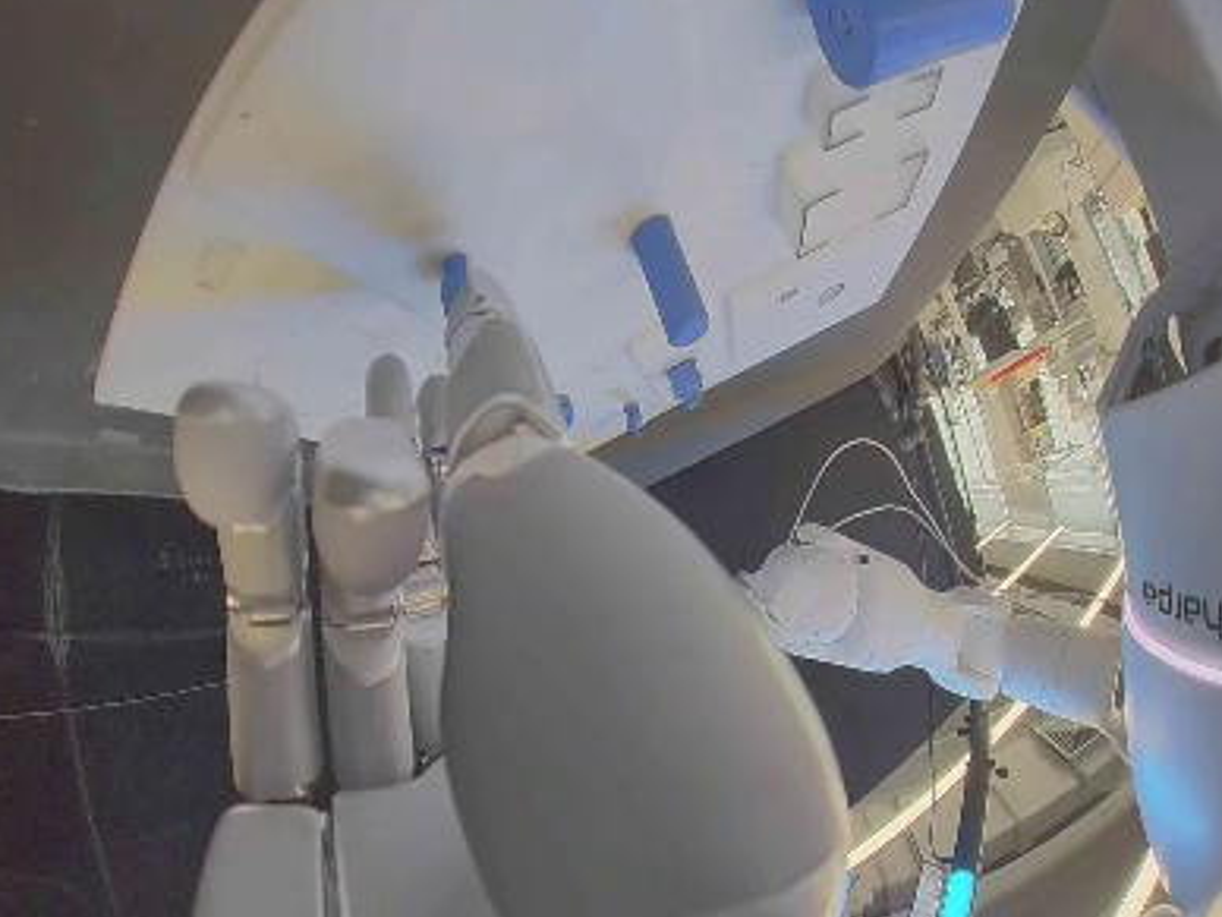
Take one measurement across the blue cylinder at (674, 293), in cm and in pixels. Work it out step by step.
Actual size ≈ 4.2 cm
Endpoints: (647, 222), (693, 343)
Apparent size = √((693 − 647)² + (343 − 222)²) = 129 px
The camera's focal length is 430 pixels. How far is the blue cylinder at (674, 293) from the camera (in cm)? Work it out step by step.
Depth = focal length × actual size ÷ apparent size = 430 × 4.2 ÷ 129 = 14.0 cm
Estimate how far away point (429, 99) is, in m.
0.087
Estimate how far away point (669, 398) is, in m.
0.347
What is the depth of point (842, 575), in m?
0.349
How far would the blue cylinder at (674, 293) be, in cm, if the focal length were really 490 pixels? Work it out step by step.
Depth = focal length × actual size ÷ apparent size = 490 × 4.2 ÷ 129 = 16.0 cm
